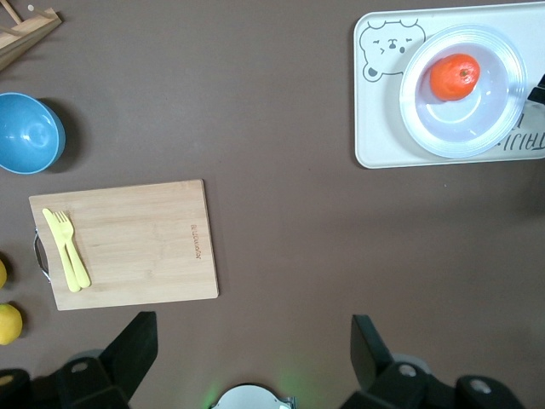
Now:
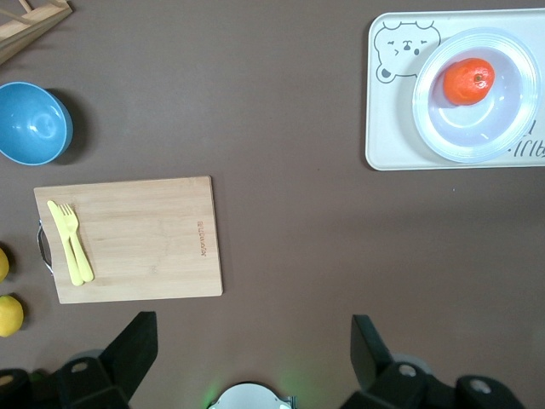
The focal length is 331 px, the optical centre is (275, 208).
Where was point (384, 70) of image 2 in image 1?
[371, 69]
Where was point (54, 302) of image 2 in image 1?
[53, 309]
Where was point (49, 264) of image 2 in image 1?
[46, 272]
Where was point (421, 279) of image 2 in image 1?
[416, 275]
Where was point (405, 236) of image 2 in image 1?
[398, 233]
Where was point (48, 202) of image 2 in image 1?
[44, 210]
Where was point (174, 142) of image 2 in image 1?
[165, 147]
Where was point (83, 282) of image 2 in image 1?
[80, 288]
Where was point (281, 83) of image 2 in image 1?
[269, 86]
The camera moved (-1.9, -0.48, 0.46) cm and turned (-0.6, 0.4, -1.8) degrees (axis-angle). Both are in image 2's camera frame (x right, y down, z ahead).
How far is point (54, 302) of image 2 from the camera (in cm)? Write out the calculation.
Same point in image 1: (53, 309)
Lens distortion: small
With the camera's turn undone = (53, 309) rotated by (0.6, -0.4, 1.8) degrees = (47, 299)
Parallax in x = 47 - 54 = -7 px, too small to triangulate
Estimated depth ≈ 67.4 cm
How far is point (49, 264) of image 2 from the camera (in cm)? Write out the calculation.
Same point in image 1: (46, 272)
Lens distortion: small
With the camera's turn undone = (46, 272) rotated by (0.6, -0.4, 1.8) degrees = (41, 261)
Parallax in x = 41 - 49 = -8 px, too small to triangulate
Estimated depth ≈ 65.0 cm
